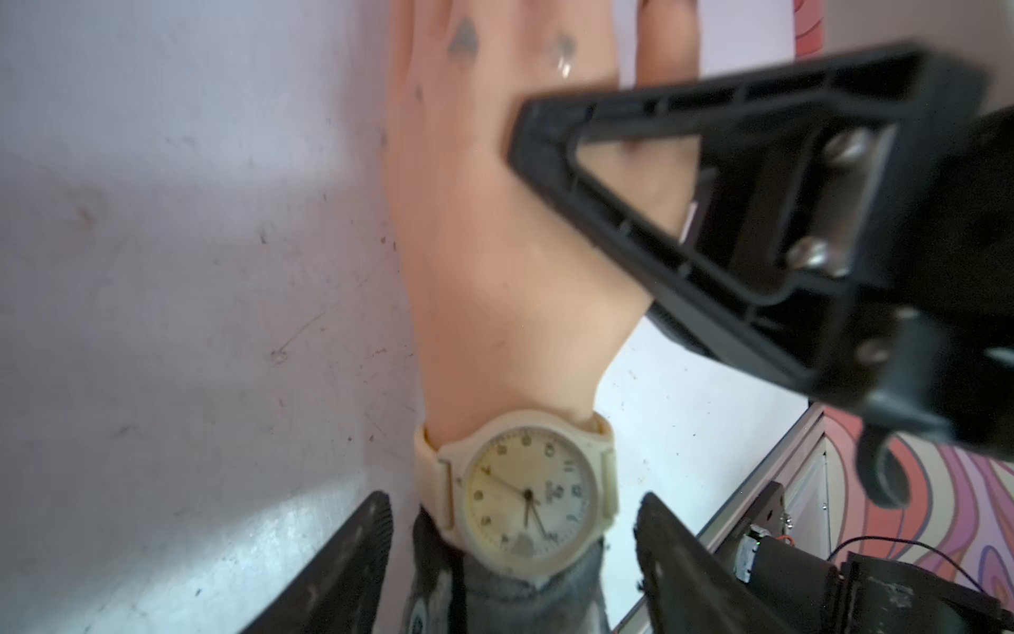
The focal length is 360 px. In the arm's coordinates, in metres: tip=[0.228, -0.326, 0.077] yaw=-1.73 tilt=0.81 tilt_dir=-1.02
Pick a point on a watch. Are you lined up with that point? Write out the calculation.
Watch: pixel (529, 493)
Spot straight below the gripper: (506, 513)
Error right in the image ~ 0.000 m
Error up in the image ~ 0.008 m
Image right, in the arm's axes = (cos(yaw), sin(yaw)) = (cos(-1.73), sin(-1.73)) = (-0.159, -0.987)
Image up, in the arm's axes = (-sin(yaw), cos(yaw)) = (0.987, -0.159)
Move = error right * image right + error up * image up = 0.000 * (-0.159, -0.987) + 0.008 * (0.987, -0.159) = (0.008, -0.001) m
New position = tip + move = (0.228, -0.326) + (0.008, -0.001) = (0.236, -0.327) m
Distance to move = sqrt(0.008**2 + (-0.001)**2) = 0.008 m
Lined up (within 0.02 m)? 0.008 < 0.02, so yes
